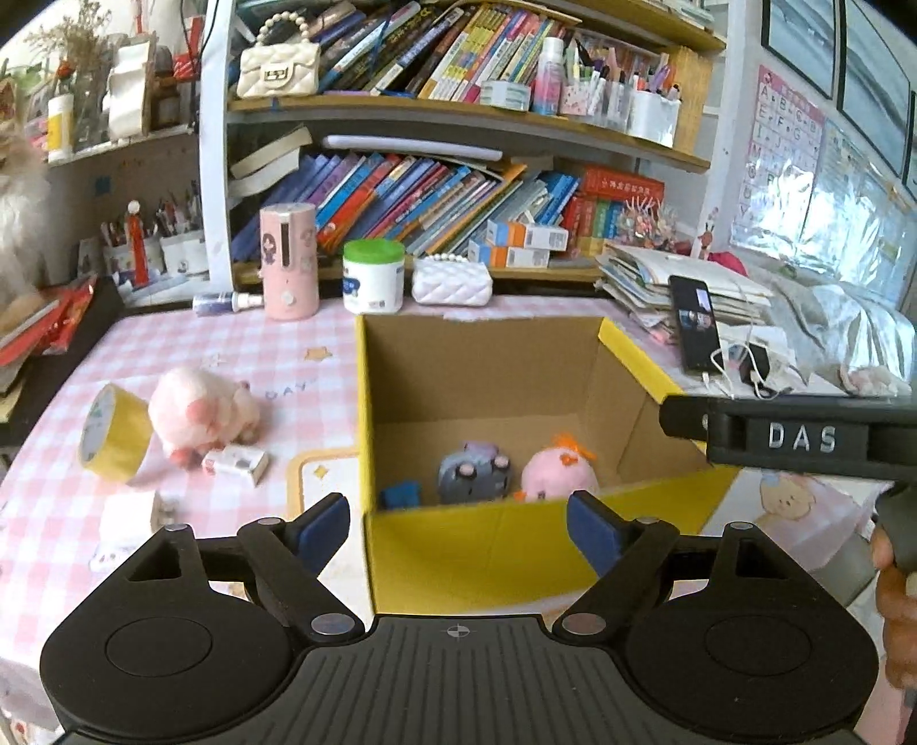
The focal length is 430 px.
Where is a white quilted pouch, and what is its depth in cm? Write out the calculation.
Position in the image: (451, 281)
Opposite edges: (411, 279), (492, 281)
Span in pixels = √((492 − 411)² + (281 − 279)²) = 81 px
Real span ≈ 12.6 cm
Depth = focal length × real span ÷ span in pixels = 430 × 12.6 ÷ 81 = 66.9 cm
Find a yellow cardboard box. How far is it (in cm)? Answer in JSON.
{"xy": [516, 551], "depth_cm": 22.3}
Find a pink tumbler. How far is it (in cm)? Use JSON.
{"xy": [288, 261], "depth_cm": 54.1}
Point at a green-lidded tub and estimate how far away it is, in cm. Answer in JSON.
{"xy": [373, 275], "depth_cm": 58.2}
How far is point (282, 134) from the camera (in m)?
0.585
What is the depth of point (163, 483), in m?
0.314
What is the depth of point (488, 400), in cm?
43.6
